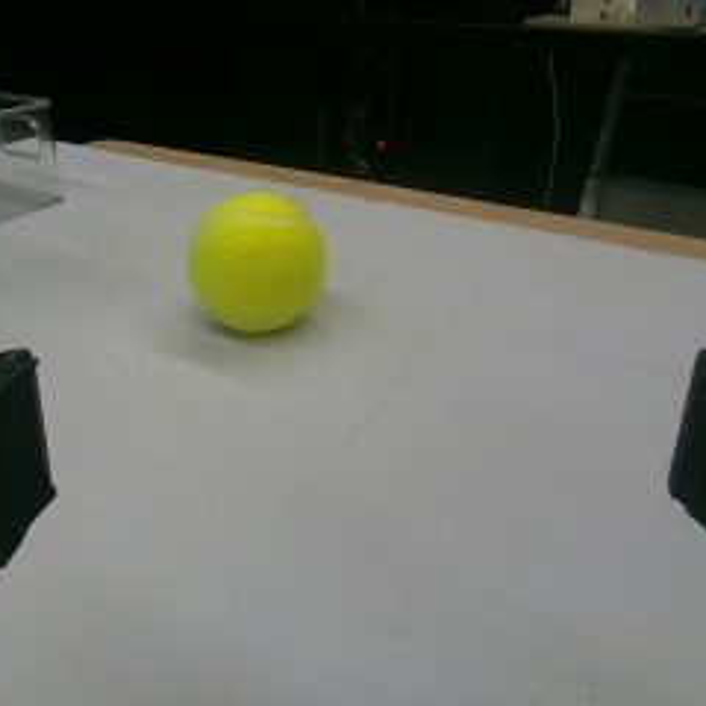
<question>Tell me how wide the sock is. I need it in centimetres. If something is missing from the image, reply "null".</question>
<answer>null</answer>
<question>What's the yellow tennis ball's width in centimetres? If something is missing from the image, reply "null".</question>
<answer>Something like 6 cm.</answer>
